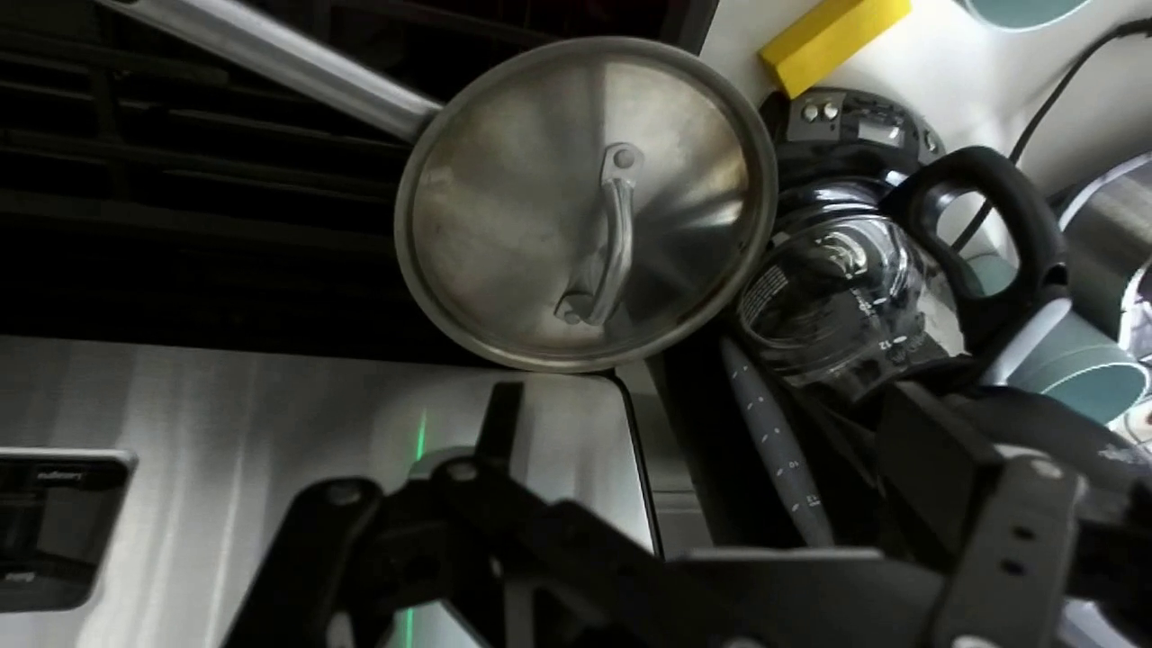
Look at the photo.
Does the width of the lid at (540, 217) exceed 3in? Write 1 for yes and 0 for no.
1
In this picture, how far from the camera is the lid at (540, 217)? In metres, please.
0.316m
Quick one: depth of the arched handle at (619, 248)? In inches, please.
11.7in
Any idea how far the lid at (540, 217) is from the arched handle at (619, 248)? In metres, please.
0.045m
